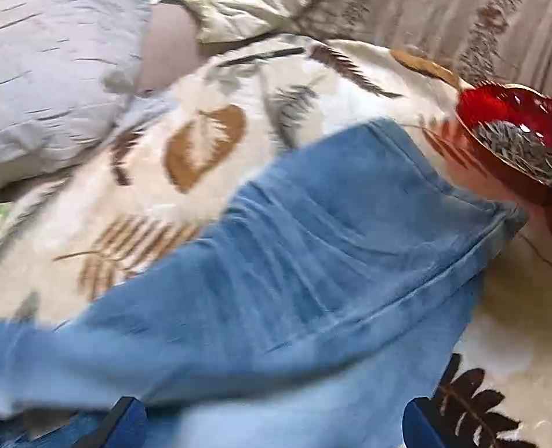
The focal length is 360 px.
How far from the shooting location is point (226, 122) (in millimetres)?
434

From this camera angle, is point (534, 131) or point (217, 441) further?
point (534, 131)

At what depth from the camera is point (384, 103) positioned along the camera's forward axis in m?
0.412

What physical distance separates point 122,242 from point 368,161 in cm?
22.4

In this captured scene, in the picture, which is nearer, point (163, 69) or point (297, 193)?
point (297, 193)

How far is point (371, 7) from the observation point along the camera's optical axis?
1.759 ft

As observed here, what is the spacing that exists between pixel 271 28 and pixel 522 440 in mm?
760

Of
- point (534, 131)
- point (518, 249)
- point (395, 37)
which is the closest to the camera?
point (518, 249)

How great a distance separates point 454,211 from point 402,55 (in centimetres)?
32.5

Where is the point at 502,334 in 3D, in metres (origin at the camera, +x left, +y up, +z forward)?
(-0.146, -0.063, 0.187)

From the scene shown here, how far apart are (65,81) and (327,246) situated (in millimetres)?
414

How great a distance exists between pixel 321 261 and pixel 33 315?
256 millimetres

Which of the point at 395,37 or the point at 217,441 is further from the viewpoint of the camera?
the point at 395,37

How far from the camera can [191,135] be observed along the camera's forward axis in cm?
42.2

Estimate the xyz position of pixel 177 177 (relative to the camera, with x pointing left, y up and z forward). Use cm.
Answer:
(10.3, 5.2, 36.7)

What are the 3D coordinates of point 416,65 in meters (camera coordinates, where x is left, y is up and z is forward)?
(-0.182, 0.221, 0.419)

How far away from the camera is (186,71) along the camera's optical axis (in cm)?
63.1

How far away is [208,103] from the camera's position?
48.1cm

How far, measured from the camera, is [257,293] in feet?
0.643

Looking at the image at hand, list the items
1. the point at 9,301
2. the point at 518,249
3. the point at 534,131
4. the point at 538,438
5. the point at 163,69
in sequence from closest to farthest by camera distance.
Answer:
the point at 538,438, the point at 518,249, the point at 9,301, the point at 534,131, the point at 163,69

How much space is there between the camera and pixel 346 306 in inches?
7.45

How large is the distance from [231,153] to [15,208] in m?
0.319

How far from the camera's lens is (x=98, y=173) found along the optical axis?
1.328ft
